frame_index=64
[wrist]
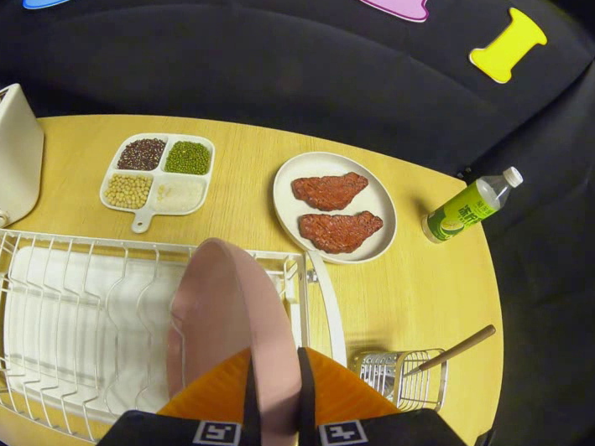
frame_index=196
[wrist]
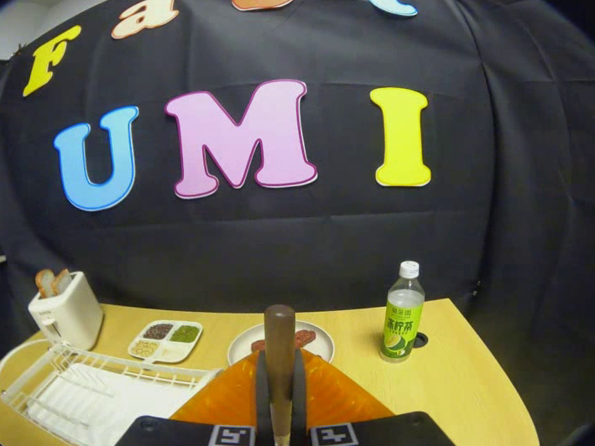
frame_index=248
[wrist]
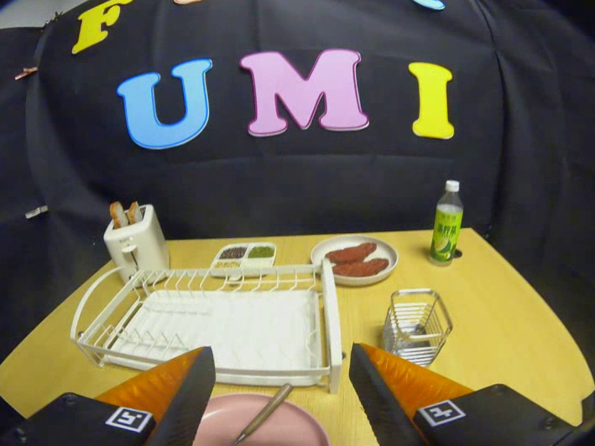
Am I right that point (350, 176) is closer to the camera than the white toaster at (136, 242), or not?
No
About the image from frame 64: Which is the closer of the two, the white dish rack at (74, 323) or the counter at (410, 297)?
The white dish rack
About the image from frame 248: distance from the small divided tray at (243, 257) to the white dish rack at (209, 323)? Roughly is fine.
27 centimetres
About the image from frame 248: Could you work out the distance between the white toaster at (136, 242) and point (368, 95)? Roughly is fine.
77 centimetres
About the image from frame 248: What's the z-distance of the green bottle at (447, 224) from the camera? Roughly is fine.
53 centimetres
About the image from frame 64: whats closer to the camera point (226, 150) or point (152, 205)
Point (152, 205)
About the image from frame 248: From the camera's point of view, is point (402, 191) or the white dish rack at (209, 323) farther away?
Point (402, 191)
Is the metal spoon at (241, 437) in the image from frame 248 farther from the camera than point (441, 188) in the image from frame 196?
No
